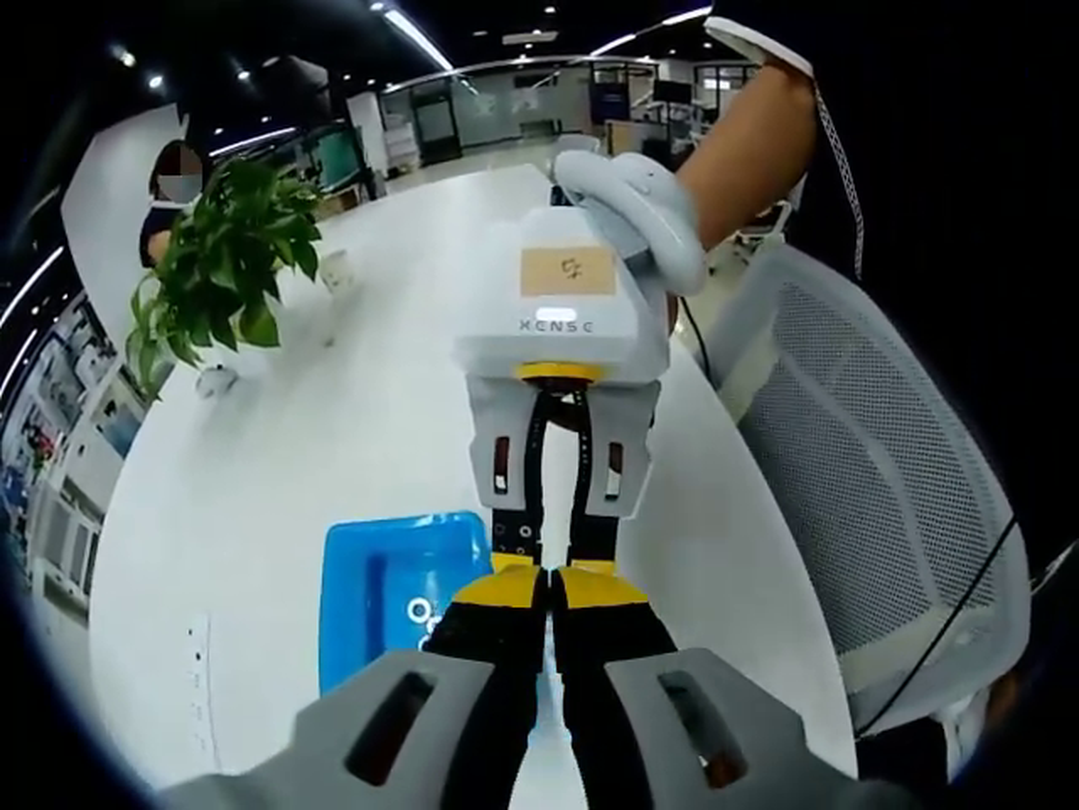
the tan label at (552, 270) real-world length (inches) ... 1.0
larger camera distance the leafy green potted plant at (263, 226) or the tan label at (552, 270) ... leafy green potted plant
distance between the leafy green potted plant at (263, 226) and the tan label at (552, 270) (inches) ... 18.4
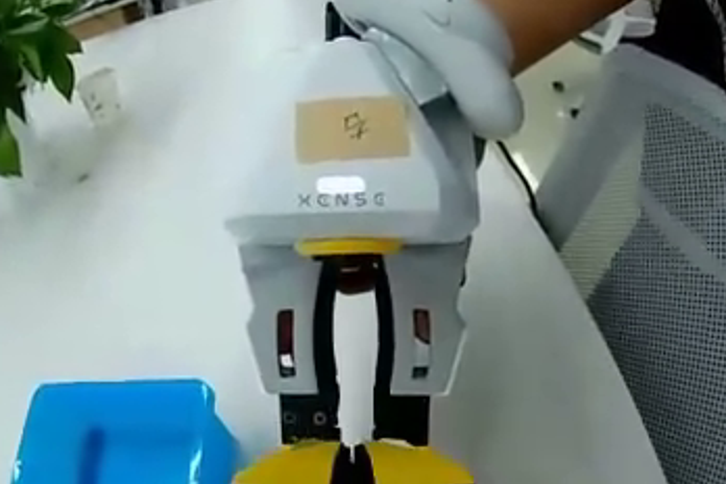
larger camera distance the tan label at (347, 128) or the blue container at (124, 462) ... blue container
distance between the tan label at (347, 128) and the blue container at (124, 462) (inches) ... 9.7
